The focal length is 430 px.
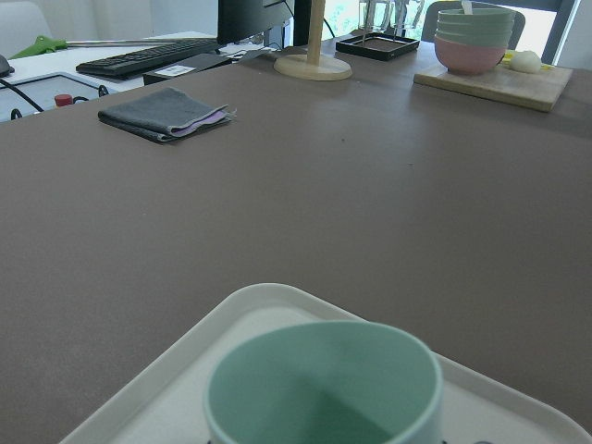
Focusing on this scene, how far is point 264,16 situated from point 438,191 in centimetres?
71.2

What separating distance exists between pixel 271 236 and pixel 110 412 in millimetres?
183

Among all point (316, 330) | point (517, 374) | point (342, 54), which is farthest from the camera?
point (342, 54)

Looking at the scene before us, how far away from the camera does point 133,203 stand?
38.5 cm

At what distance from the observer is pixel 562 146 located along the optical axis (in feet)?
1.89

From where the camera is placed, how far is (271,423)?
152mm

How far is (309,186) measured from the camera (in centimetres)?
43.6

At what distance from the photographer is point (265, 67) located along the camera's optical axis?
2.704 feet

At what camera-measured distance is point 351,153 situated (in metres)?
0.51

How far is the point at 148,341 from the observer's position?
0.845 ft

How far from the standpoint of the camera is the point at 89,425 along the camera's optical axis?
0.20m

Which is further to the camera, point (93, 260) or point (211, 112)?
point (211, 112)

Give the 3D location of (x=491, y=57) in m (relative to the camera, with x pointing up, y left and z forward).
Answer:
(0.300, -0.351, 0.772)

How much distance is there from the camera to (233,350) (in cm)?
14.7

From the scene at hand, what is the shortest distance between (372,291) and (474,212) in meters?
0.17

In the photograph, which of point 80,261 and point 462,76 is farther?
point 462,76

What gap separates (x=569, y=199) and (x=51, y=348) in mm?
481

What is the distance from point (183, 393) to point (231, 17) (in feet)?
2.50

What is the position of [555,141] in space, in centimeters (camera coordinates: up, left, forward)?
(11.5, -35.6, 59.0)

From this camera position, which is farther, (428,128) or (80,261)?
(428,128)

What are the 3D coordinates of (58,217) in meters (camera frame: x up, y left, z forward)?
(0.006, 0.199, 0.359)

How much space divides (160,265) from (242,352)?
18.7 cm

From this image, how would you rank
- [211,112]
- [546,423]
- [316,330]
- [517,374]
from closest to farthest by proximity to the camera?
[316,330], [546,423], [517,374], [211,112]
